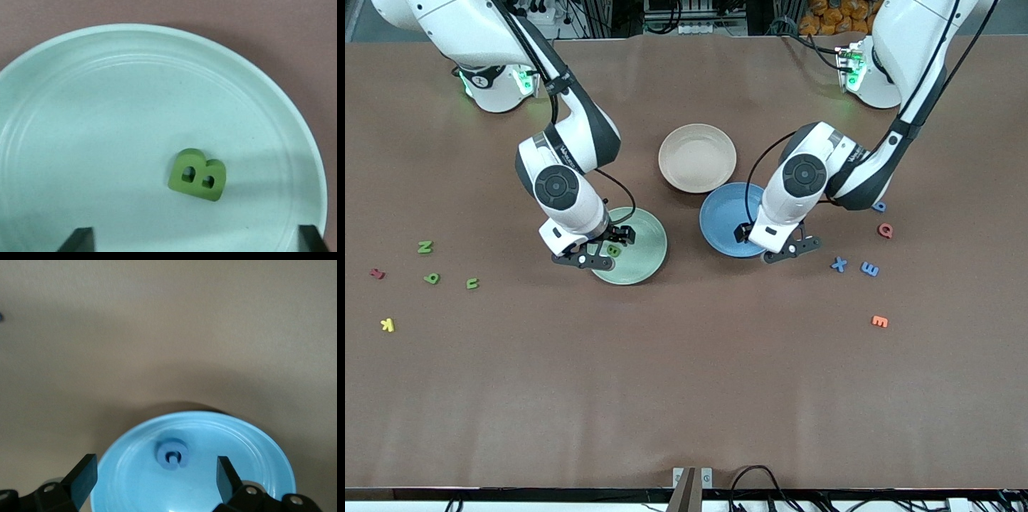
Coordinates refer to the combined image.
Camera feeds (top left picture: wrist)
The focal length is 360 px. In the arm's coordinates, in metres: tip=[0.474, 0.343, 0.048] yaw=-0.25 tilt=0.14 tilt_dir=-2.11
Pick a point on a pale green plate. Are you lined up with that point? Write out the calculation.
Pale green plate: at (33, 129)
Going straight down, the gripper lands at: (203, 190)
Gap right in the image ≈ -0.095 m
Gap up in the image ≈ 0.035 m
Image right, in the arm's axes = (cos(yaw), sin(yaw)) = (cos(-0.25), sin(-0.25)) = (0.969, -0.247)
Image up, in the arm's axes = (-sin(yaw), cos(yaw)) = (0.247, 0.969)
Move = gap right * image right + gap up * image up = -0.095 * (0.969, -0.247) + 0.035 * (0.247, 0.969) = (-0.083, 0.057) m
Goal = tip + move = (0.474, 0.343) + (-0.083, 0.057) = (0.391, 0.400) m
Distance to move = sqrt((-0.083)^2 + 0.057^2) = 0.101 m
Lined up (within 0.02 m)? 0.101 >= 0.02, so no
